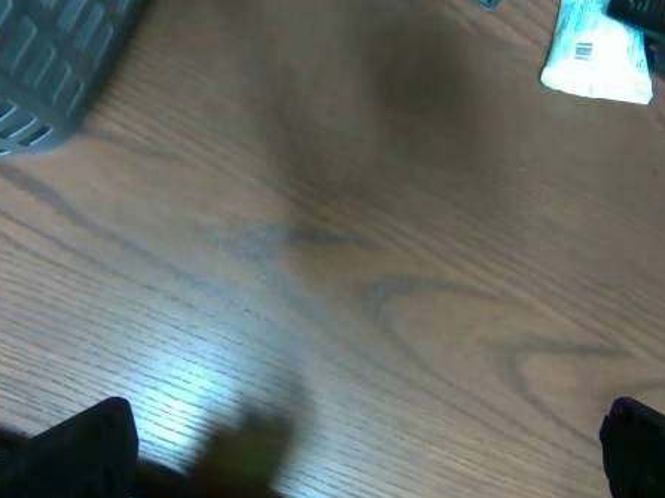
The Euclidean distance from the surface at (563, 390) to the surface at (467, 347) measures 8.7 cm.
From the viewpoint of this photo, the surface at (377, 269) is 34.3 cm away.
Seen from the camera, the surface at (274, 403) lies at a depth of 32.8 cm.
The surface at (393, 470) appears at a camera distance of 33.7 cm.
